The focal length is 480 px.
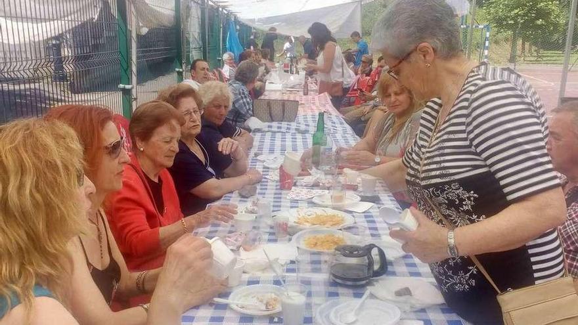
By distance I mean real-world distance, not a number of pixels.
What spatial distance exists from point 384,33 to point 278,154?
257 centimetres

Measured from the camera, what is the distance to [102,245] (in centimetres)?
187

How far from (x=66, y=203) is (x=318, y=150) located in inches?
95.7

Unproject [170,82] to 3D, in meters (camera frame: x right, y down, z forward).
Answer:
(-1.88, -1.27, 7.58)

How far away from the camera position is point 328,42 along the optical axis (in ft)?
28.3

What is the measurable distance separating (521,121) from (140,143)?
1.91 metres

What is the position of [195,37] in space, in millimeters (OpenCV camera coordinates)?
(-2095, -2808, 10703)

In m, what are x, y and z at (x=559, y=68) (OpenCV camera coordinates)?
(10.42, -3.62, 18.44)

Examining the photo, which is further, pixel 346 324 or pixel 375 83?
pixel 375 83

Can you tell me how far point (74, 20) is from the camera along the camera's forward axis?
3561mm

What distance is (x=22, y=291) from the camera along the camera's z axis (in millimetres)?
996

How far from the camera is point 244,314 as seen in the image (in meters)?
1.51

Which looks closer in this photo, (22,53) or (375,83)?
(22,53)

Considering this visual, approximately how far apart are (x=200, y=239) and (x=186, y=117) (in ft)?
6.61

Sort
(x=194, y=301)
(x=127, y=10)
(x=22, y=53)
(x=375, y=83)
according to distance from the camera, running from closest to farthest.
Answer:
(x=194, y=301)
(x=22, y=53)
(x=127, y=10)
(x=375, y=83)

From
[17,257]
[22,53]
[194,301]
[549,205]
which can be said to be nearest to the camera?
[17,257]

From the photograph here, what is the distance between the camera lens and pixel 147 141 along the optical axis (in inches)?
101

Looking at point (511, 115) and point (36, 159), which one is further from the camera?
point (511, 115)

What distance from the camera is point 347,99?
29.0 ft

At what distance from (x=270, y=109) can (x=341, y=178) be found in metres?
2.80

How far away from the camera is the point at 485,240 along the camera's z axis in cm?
131

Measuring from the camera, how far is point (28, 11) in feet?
9.34

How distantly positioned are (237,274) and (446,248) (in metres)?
0.72
